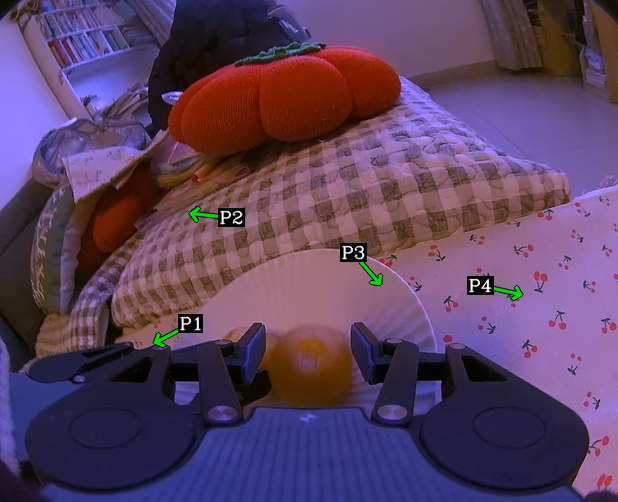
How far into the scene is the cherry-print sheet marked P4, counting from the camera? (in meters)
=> 0.162m
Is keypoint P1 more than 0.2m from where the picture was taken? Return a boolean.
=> True
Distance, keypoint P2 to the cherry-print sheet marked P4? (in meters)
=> 0.389m
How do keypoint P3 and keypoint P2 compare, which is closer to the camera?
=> Keypoint P3
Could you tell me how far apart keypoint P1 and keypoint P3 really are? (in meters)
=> 0.294m
